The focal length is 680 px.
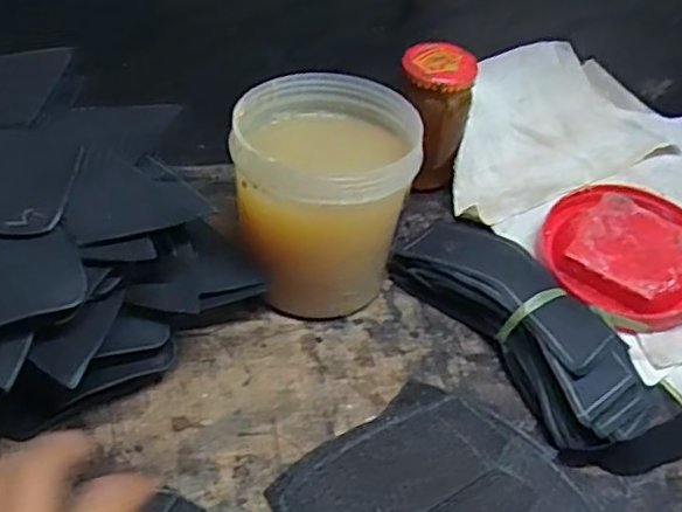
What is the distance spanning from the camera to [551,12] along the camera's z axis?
602mm

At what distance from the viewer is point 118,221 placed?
1.287ft

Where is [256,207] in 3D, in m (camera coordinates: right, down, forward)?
(-0.053, -0.030, 0.427)

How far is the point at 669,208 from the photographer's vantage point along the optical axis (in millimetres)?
537

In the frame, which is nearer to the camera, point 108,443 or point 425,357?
point 108,443

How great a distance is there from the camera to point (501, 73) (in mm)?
633

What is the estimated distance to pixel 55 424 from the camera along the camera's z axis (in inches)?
15.83

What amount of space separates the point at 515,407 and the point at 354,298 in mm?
127

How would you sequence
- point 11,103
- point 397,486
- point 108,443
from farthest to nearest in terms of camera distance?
point 11,103
point 108,443
point 397,486

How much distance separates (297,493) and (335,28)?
398mm

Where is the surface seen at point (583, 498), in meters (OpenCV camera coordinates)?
(0.130, 0.130, 0.373)

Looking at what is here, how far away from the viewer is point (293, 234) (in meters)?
0.423

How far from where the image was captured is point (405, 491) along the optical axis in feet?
1.161

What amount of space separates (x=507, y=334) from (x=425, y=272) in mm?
71

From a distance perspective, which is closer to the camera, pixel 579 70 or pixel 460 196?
pixel 460 196

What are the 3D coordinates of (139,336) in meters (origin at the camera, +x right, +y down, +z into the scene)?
(-0.122, 0.049, 0.412)

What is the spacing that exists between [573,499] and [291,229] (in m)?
0.219

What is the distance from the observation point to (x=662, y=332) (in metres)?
0.495

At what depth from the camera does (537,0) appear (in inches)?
23.34

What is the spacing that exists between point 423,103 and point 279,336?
0.219 m

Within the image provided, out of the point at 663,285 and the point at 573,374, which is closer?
the point at 573,374

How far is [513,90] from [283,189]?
1.075ft

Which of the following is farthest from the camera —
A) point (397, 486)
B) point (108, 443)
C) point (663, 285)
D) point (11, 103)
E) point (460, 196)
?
point (460, 196)
